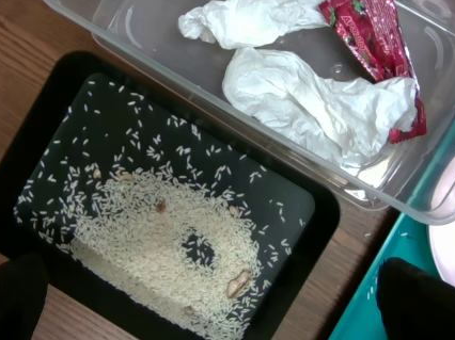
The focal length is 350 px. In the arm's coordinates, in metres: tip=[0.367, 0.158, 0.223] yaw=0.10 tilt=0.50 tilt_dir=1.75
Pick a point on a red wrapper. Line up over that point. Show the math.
Red wrapper: at (360, 11)
Where the gripper would land: (223, 196)
Error right in the picture ~ 0.110 m
Error up in the picture ~ 0.155 m
Picture right, in the arm's axes = (cos(yaw), sin(yaw)) = (cos(0.10), sin(0.10)) = (0.995, 0.100)
Picture up, in the arm's axes = (-sin(yaw), cos(yaw)) = (-0.100, 0.995)
Move = error right * picture right + error up * picture up = 0.110 * (0.995, 0.100) + 0.155 * (-0.100, 0.995) = (0.094, 0.165) m
Goal = tip + move = (0.367, 0.158) + (0.094, 0.165) = (0.461, 0.323) m
Distance to move = sqrt(0.094**2 + 0.165**2) = 0.190 m
Lined up before moving (within 0.02 m)? 0.190 >= 0.02, so no
